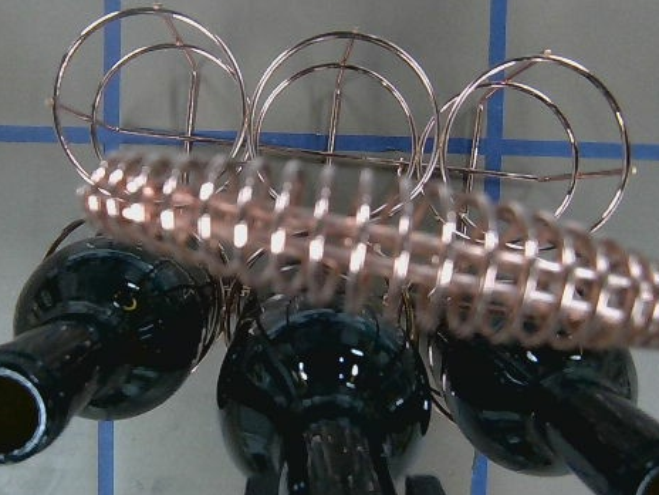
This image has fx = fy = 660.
### What's the extra depth of point <328, 181> beyond point <252, 189>? Give it in mm.
316 millimeters

### What distance is point <281, 333> from the camera at? Give it in mm.
220 millimeters

### depth from camera for point <362, 117>
Give it in mm.
408 millimeters

### How far back from the lens is point <395, 262>? Give it in mm.
91 millimeters

### Please determine how far apart point <281, 333> and point <252, 189> are. Give it in mm.
134 millimeters

### the depth at point <442, 66>? Give it in mm.
409 millimeters

### Not the pixel distance, the real one: how far is point <362, 117> from point <165, 464>? Give it in mm.
251 millimeters

### What's the camera depth reading for point <165, 464>? Give it in mm.
409 millimeters

